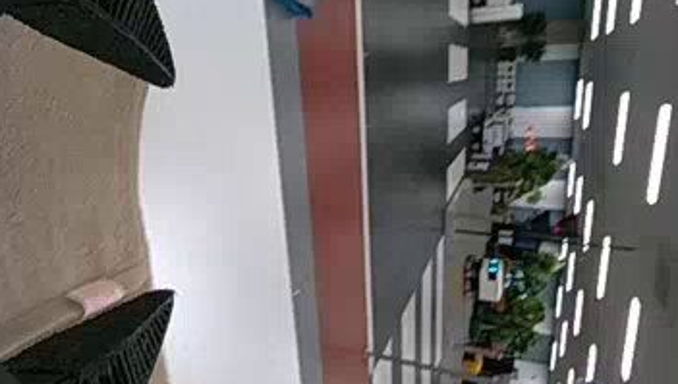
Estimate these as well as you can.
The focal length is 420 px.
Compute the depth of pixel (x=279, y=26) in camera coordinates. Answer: ~2.04m
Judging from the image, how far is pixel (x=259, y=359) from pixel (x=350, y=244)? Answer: ~2.74m
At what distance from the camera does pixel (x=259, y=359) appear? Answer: ~0.51m
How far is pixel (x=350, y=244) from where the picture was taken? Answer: ~3.24m
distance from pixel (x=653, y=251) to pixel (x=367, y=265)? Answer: ~4.06m
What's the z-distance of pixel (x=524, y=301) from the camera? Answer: ~9.76m
